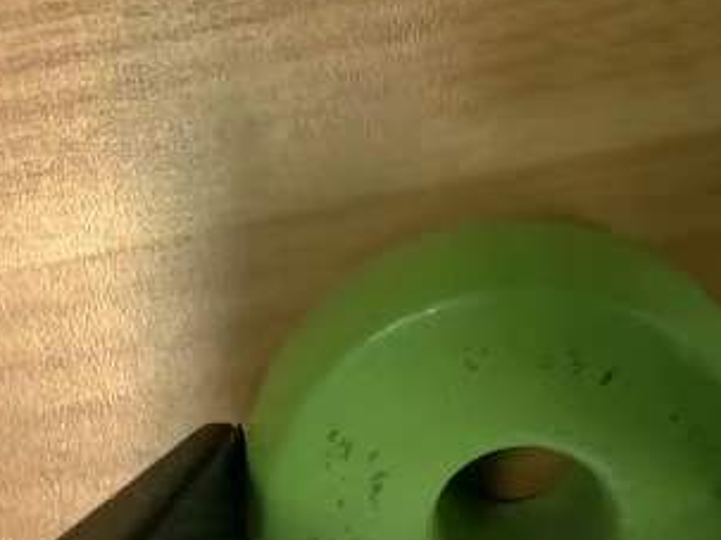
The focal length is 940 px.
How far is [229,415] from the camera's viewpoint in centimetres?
10.8

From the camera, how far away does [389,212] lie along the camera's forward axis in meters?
0.10

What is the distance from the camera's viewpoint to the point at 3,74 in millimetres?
98

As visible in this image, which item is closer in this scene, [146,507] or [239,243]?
[146,507]

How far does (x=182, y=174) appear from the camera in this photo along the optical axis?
0.10 m

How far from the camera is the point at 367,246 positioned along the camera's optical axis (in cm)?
10.1

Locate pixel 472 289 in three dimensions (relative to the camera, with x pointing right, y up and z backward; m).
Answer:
(0.010, -0.002, -0.082)

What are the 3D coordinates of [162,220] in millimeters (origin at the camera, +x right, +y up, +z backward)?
(-20, 5, -102)

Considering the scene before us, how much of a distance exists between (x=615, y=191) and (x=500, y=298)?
24 millimetres

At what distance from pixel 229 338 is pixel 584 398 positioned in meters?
0.04

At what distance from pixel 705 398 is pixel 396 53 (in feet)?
0.15

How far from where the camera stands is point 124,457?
0.11 metres

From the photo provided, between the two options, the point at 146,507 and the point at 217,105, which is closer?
the point at 146,507

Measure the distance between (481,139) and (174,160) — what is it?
0.03m

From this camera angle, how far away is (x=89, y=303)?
105mm

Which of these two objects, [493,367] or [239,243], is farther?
[239,243]

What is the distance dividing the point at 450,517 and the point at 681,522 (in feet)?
0.07

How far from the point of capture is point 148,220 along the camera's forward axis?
0.10m

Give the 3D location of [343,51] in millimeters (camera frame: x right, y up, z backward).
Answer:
(-2, 22, -94)

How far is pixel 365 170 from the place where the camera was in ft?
0.32
